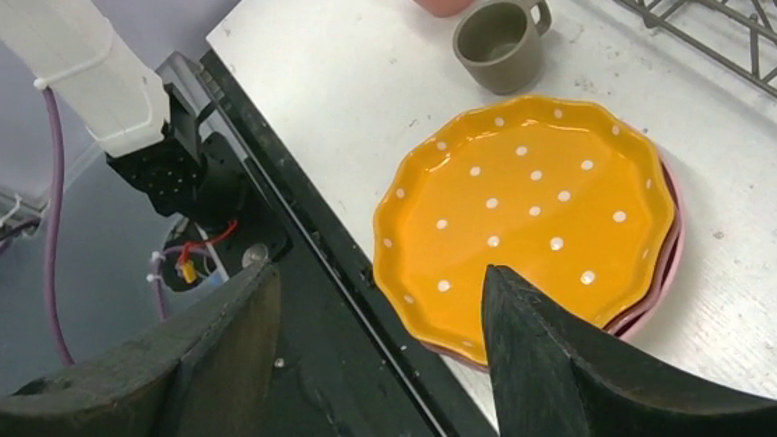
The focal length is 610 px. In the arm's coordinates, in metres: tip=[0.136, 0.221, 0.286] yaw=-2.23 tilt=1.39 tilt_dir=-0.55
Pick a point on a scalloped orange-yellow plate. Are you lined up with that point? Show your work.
Scalloped orange-yellow plate: pixel (528, 191)
Going straight down, the gripper lands at: (618, 416)
Error right in the picture ~ -0.026 m
Error up in the picture ~ 0.143 m
Picture right, in the arm's axes = (cos(yaw), sin(yaw)) = (cos(-2.23), sin(-2.23)) = (-0.612, -0.790)
Picture up, in the arm's axes = (-sin(yaw), cos(yaw)) = (0.790, -0.612)
Move = error right * picture right + error up * picture up = -0.026 * (-0.612, -0.790) + 0.143 * (0.790, -0.612) = (0.129, -0.067) m
Goal = tip + move = (0.136, 0.221) + (0.129, -0.067) = (0.265, 0.154) m
Length of the move = sqrt(0.129**2 + (-0.067)**2) = 0.145 m
Lined up (within 0.02 m)? 0.145 >= 0.02, so no
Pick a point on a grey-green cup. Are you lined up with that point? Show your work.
Grey-green cup: pixel (496, 36)
Going straight down, the gripper lands at: (618, 416)
Error right in the picture ~ -0.043 m
Error up in the picture ~ 0.309 m
Picture right, in the arm's axes = (cos(yaw), sin(yaw)) = (cos(-2.23), sin(-2.23)) = (-0.612, -0.790)
Picture up, in the arm's axes = (-sin(yaw), cos(yaw)) = (0.790, -0.612)
Move = error right * picture right + error up * picture up = -0.043 * (-0.612, -0.790) + 0.309 * (0.790, -0.612) = (0.270, -0.155) m
Goal = tip + move = (0.136, 0.221) + (0.270, -0.155) = (0.406, 0.066) m
Length of the move = sqrt(0.270**2 + (-0.155)**2) = 0.311 m
Lined up (within 0.02 m)? 0.311 >= 0.02, so no
